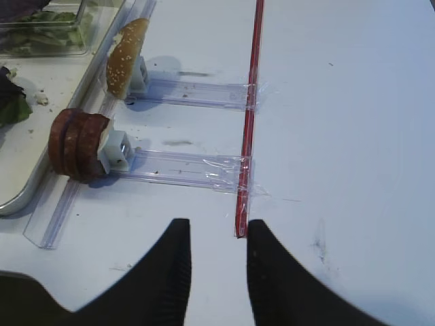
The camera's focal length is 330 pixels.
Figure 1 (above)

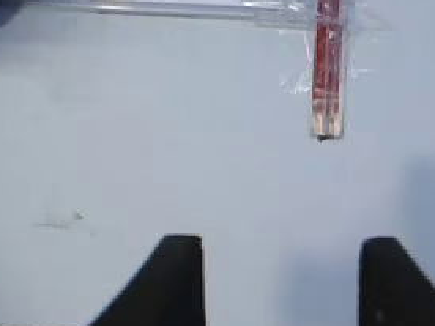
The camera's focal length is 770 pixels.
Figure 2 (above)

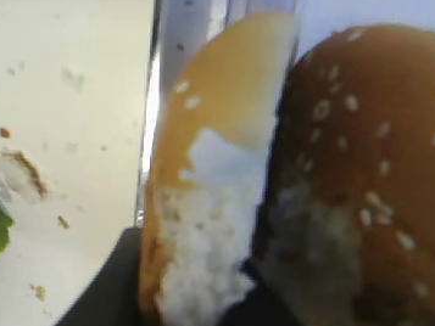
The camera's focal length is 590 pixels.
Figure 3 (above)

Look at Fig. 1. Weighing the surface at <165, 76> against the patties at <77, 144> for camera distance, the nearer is the patties at <77, 144>.
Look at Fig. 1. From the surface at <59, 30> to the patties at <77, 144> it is 214 mm.
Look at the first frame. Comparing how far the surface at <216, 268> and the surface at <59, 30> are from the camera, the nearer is the surface at <216, 268>.
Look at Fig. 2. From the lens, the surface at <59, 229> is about 299 mm away.
